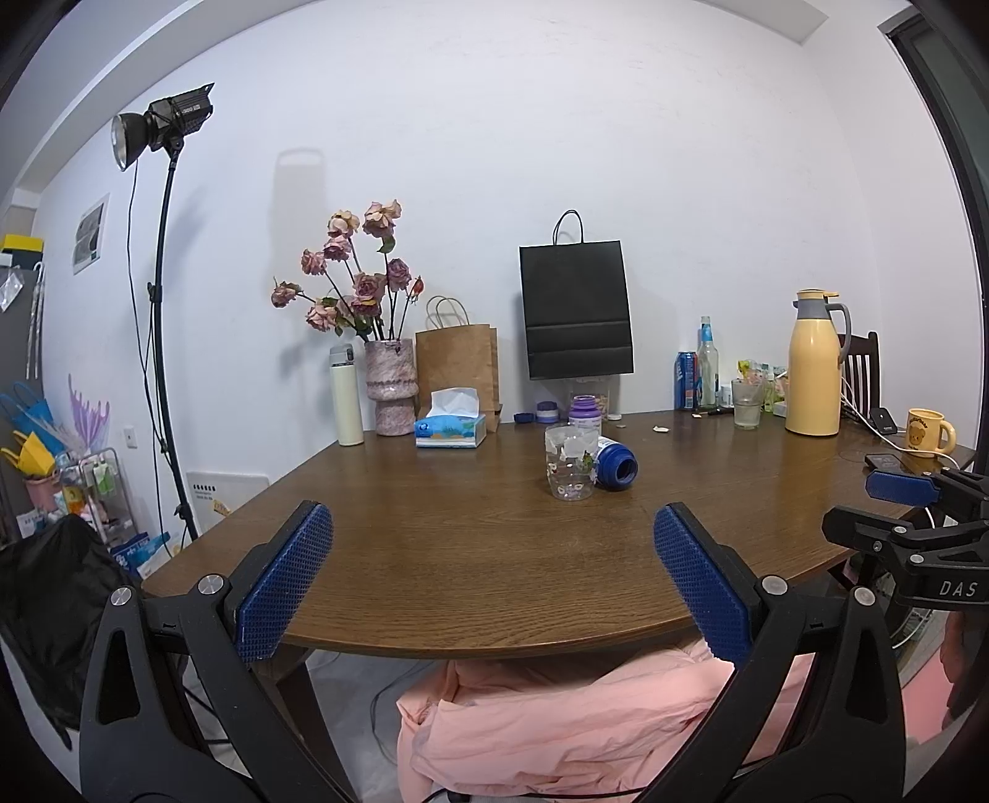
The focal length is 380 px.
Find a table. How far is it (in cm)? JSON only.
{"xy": [470, 556], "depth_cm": 36.6}
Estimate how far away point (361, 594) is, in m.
0.30
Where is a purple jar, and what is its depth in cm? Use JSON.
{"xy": [585, 416], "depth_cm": 69.5}
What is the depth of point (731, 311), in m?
0.97
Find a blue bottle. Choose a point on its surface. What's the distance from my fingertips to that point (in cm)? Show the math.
Where the fingertips would meet: at (491, 493), depth ≈ 13.1 cm
Blue bottle: at (612, 465), depth ≈ 48.8 cm
Forward = object depth − fingertip depth = 48.8 − 13.1 = 35.7 cm
Right of the fingertips ≈ 16.2 cm
Down from the fingertips ≈ 6.0 cm
Straight-line distance = √(forward² + right² + down²) = √(35.7² + 16.2² + 6.0²) = 39.7 cm
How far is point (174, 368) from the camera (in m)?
1.01
